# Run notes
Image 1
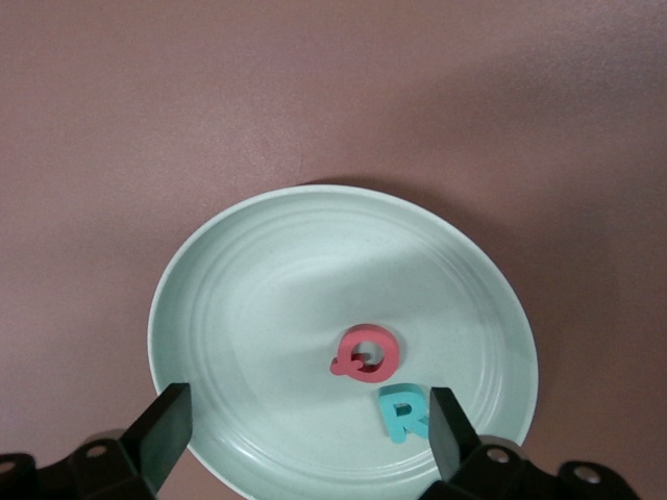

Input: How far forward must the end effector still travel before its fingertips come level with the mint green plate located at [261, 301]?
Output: 6.4 cm
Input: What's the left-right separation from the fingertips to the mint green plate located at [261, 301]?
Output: 3.2 cm left
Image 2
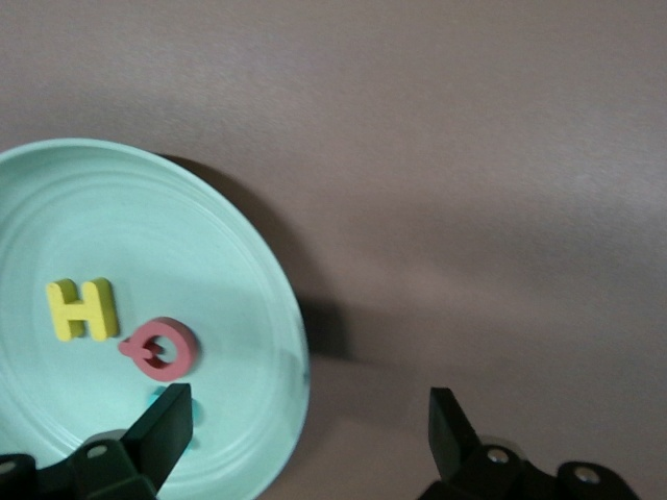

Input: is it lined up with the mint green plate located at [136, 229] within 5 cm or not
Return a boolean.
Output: false
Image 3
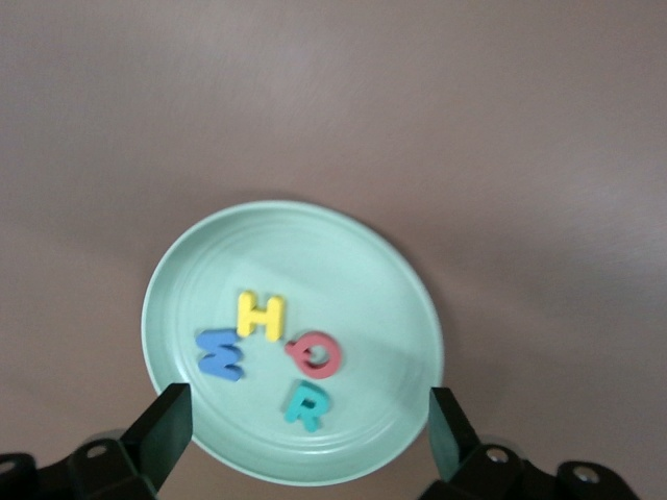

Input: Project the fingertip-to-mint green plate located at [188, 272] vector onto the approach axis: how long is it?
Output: 11.6 cm
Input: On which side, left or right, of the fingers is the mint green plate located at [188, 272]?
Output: left
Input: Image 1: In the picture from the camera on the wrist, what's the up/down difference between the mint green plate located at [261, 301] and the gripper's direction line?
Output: 3.1 cm up
